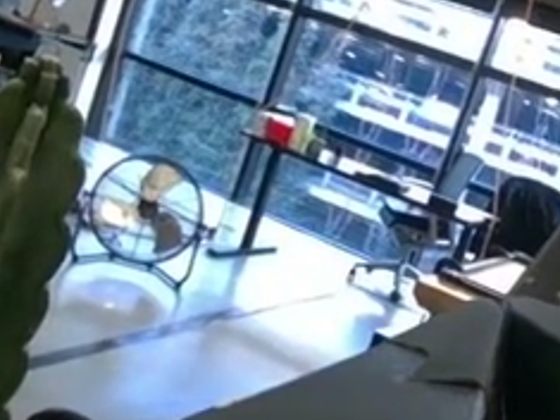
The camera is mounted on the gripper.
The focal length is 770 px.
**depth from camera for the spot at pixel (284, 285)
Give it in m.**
4.803

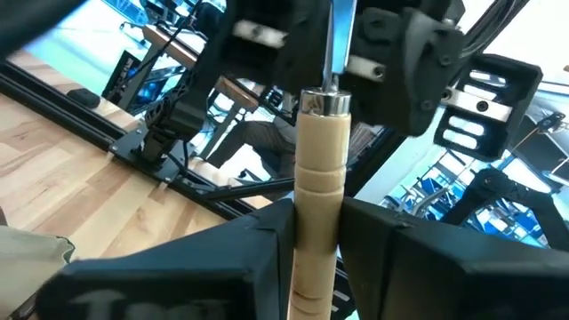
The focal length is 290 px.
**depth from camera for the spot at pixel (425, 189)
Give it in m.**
4.327

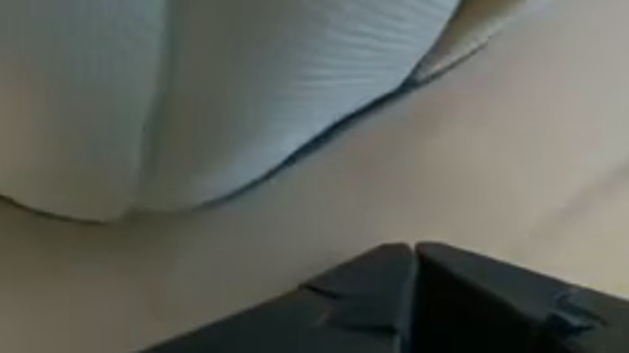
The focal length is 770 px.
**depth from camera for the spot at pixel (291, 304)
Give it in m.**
0.075

